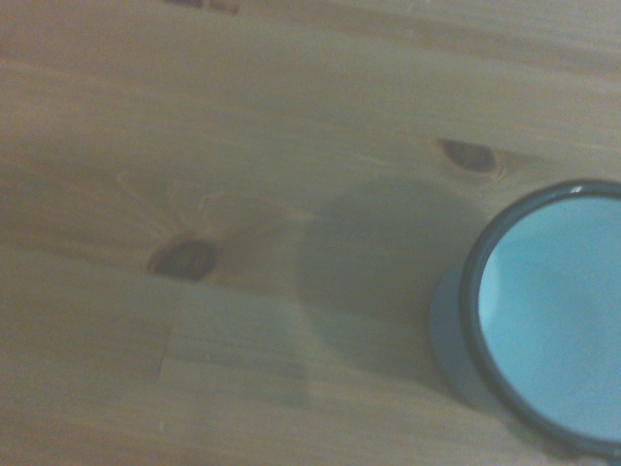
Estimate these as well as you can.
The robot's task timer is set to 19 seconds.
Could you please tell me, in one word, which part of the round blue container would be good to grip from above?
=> Rim
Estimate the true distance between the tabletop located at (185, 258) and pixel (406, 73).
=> Around 132 mm.
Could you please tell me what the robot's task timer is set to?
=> 19 seconds
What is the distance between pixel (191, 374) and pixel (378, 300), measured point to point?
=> Around 82 mm.
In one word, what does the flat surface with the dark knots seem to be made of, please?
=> Wood
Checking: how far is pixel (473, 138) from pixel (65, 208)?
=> Around 183 mm.
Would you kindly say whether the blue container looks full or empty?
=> It looks empty
